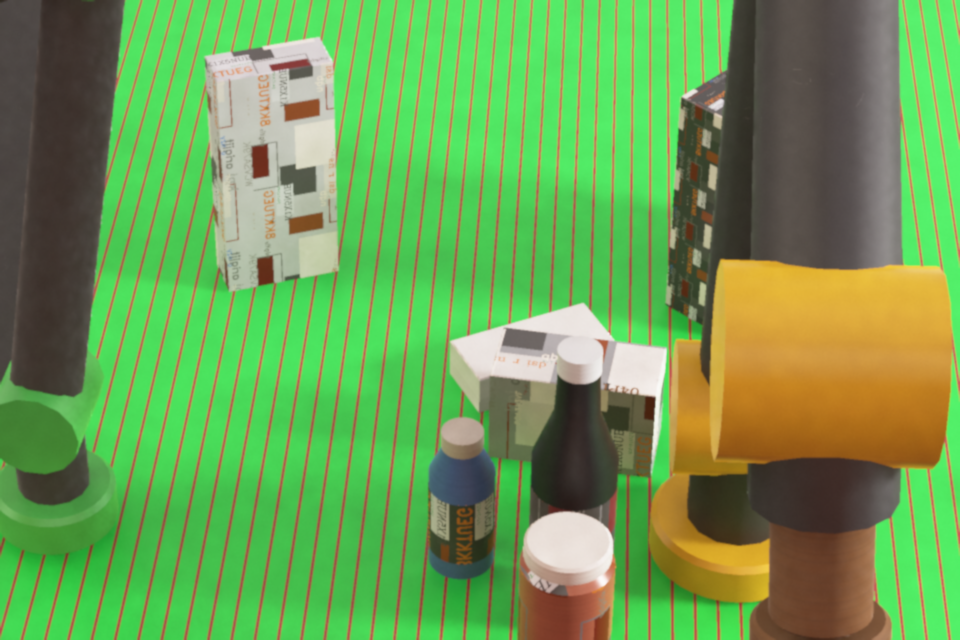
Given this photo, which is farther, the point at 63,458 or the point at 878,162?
the point at 63,458

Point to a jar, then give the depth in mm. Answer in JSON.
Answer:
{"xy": [566, 579], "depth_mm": 1698}

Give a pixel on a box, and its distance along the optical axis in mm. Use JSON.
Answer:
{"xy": [273, 162], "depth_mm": 2081}

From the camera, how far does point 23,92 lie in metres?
3.596

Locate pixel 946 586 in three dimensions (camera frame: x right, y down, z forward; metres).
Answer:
(0.337, 0.192, 1.882)

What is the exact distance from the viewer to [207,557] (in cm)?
189.5

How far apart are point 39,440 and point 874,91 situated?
785 millimetres

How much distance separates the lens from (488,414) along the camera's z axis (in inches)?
79.77

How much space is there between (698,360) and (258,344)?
44.0 cm

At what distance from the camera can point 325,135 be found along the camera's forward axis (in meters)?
2.081

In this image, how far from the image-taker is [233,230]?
2.108 m

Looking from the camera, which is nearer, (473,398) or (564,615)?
(564,615)

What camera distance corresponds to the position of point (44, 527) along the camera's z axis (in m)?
1.874

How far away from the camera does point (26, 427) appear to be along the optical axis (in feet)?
5.992

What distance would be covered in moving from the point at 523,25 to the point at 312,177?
447mm

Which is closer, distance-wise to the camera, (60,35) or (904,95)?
(60,35)

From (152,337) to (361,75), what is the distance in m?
0.420

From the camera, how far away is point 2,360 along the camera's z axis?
3135 millimetres

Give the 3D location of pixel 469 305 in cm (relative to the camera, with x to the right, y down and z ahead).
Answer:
(-0.9, -1.2, 213.5)
